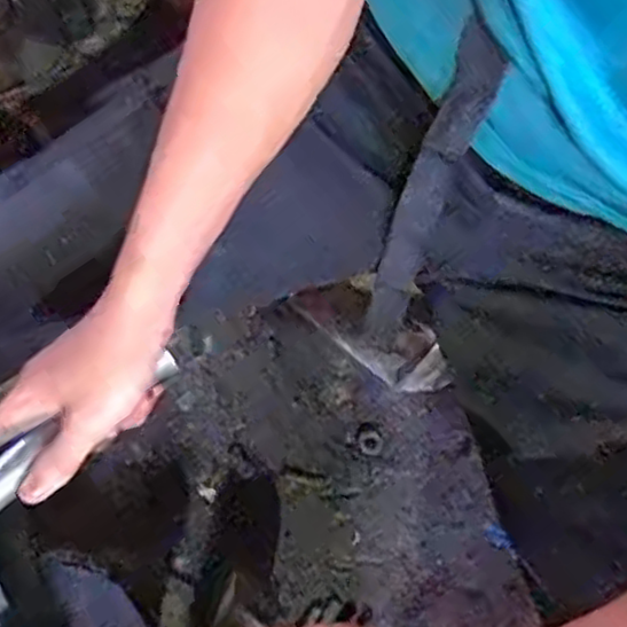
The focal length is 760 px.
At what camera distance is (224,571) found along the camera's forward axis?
2.709 ft

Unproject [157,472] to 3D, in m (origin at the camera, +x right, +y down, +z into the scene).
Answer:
(-0.168, 0.167, 0.846)

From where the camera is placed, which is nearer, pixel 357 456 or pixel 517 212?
pixel 517 212

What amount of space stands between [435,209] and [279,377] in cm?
48.9

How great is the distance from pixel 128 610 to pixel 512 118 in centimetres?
63.5

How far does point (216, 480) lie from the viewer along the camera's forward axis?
858 millimetres

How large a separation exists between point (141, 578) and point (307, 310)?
1.080 ft

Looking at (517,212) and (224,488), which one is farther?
(224,488)

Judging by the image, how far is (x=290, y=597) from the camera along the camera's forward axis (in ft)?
2.695

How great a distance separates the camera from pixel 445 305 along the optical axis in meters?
0.474

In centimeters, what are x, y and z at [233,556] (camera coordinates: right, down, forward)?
(-8.4, 24.8, 83.4)

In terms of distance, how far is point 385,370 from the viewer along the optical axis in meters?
0.880

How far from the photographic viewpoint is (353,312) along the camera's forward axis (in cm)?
90.1

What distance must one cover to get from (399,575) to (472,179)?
542 millimetres

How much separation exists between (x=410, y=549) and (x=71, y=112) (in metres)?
0.643

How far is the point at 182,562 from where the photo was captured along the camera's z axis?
0.824 meters

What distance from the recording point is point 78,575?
2.605 feet

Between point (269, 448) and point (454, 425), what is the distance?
20.8 cm

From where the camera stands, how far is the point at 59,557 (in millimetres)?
792

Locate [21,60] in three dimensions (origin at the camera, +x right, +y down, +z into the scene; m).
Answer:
(-0.349, -0.301, 0.863)

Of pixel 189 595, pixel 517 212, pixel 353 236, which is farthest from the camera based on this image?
pixel 353 236

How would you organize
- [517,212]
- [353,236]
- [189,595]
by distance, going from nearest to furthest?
[517,212]
[189,595]
[353,236]

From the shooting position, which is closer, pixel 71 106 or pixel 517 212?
pixel 517 212
